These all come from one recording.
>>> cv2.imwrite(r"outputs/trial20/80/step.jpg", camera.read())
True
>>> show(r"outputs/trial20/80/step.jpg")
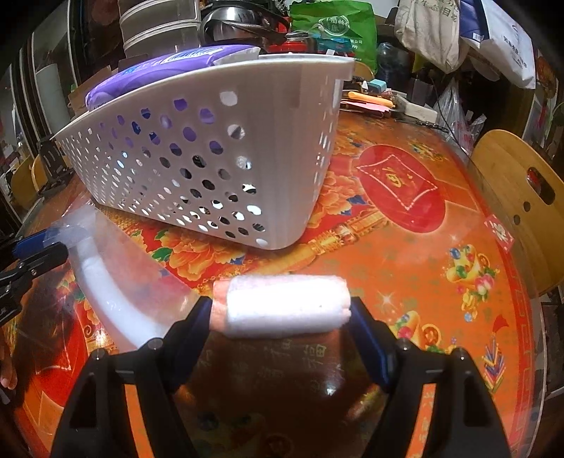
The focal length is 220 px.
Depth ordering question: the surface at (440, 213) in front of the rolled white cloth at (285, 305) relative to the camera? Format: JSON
{"answer": false}
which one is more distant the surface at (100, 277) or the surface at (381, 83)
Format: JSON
{"answer": "surface at (381, 83)"}
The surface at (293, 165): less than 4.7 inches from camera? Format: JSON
{"answer": true}
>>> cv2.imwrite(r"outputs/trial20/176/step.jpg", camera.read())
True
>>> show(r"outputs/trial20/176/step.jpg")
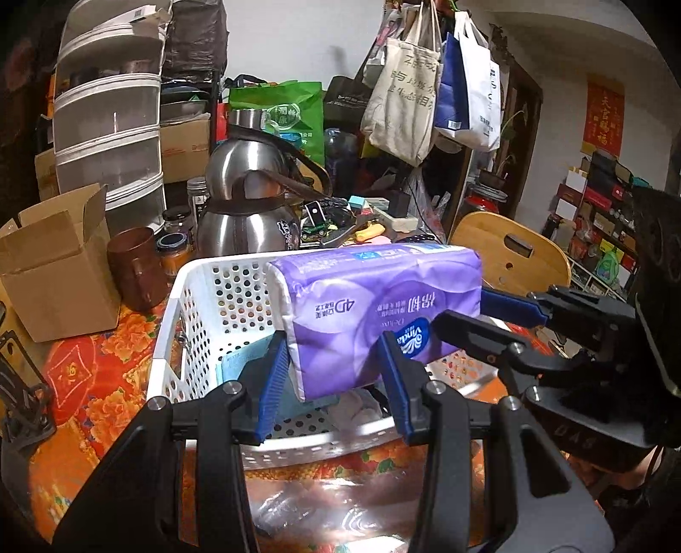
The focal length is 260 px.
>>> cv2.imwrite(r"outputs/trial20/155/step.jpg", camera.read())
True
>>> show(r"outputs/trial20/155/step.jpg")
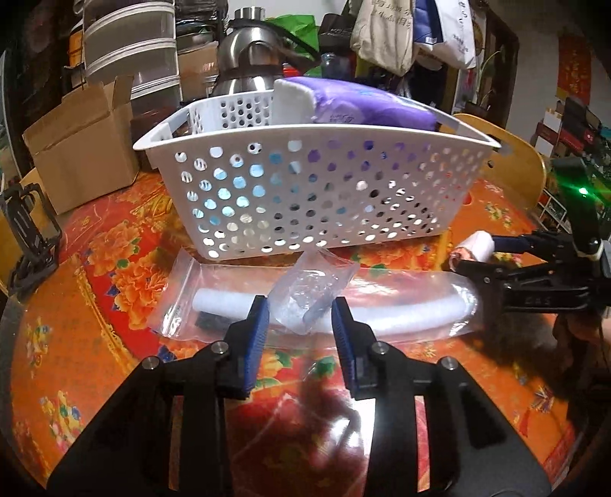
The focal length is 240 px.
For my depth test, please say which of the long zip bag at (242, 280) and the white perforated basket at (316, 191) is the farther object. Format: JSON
{"answer": "long zip bag"}
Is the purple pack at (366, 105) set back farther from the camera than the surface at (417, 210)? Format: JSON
{"answer": false}
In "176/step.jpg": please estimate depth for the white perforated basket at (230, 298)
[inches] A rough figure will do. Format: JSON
{"answer_in": 11}
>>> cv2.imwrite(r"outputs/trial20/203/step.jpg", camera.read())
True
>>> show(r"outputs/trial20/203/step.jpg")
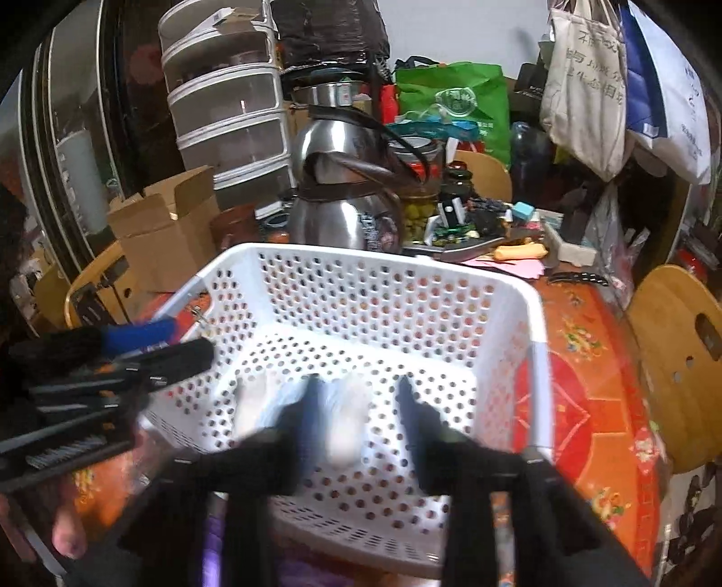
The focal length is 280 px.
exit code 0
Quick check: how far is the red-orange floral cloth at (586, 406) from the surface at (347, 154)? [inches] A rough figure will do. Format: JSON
{"answer_in": 15}
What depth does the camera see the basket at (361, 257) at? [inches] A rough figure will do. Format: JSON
{"answer_in": 9}
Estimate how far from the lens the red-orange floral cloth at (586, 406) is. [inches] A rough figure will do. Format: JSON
{"answer_in": 8}
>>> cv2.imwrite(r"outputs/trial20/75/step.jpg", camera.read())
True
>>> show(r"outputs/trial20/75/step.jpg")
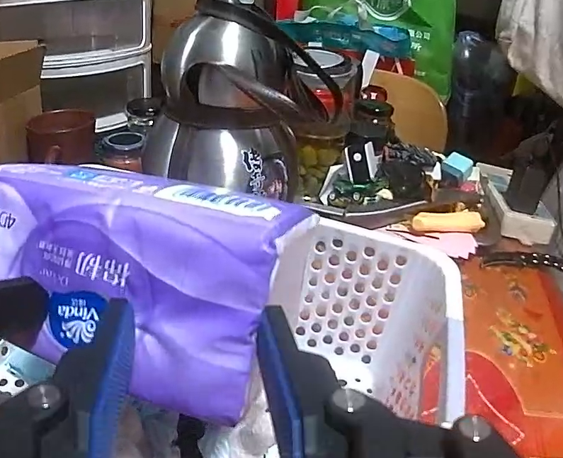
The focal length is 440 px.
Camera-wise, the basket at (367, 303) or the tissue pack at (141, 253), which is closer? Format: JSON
{"answer": "tissue pack"}
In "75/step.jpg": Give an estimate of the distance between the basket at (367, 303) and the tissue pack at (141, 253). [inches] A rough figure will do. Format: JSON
{"answer_in": 9}
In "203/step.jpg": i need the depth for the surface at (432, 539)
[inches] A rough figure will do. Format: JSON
{"answer_in": 6}
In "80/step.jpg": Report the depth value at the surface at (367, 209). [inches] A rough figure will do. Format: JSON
{"answer_in": 7}
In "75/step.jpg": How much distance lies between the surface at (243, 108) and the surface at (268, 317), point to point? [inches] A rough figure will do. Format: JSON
{"answer_in": 11}
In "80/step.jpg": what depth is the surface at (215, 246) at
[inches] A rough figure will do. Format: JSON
{"answer_in": 6}
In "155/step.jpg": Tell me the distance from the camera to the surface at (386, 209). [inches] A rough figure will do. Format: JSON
{"answer_in": 7}
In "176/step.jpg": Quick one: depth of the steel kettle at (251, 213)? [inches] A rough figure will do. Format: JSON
{"answer_in": 13}
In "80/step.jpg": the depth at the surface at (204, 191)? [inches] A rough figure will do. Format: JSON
{"answer_in": 4}
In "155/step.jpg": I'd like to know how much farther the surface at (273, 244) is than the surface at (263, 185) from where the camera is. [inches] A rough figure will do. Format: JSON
{"answer_in": 2}
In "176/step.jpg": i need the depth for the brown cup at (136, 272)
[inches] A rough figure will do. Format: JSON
{"answer_in": 11}
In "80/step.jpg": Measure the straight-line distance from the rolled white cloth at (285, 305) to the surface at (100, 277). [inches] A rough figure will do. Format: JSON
{"answer_in": 6}
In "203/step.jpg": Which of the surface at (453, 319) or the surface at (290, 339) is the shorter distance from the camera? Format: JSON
{"answer": "surface at (453, 319)"}
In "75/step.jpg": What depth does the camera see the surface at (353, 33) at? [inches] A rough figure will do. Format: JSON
{"answer_in": 35}
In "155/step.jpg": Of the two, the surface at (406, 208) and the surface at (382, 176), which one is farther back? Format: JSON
{"answer": "surface at (406, 208)"}
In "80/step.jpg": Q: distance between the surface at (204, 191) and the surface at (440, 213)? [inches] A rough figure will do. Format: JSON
{"answer_in": 9}
